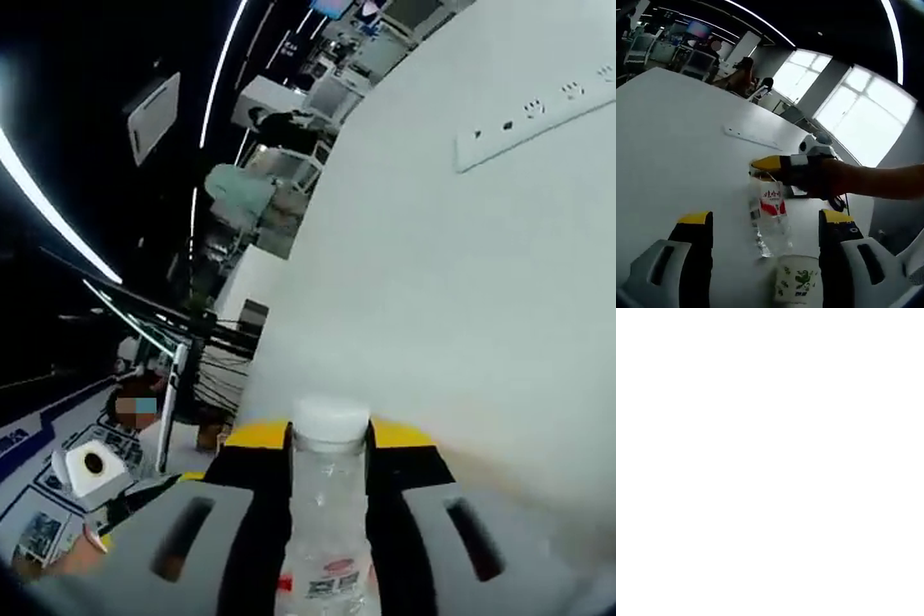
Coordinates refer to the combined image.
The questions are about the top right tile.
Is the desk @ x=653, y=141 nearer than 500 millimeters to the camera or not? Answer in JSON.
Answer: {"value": true}
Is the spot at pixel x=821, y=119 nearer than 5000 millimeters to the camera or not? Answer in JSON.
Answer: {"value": true}
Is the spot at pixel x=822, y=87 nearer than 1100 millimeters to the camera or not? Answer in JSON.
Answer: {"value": false}
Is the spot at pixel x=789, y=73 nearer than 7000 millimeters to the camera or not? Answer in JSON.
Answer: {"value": true}
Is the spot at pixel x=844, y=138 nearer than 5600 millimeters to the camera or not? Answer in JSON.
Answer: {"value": true}
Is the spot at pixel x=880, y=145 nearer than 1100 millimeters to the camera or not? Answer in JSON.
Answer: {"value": false}
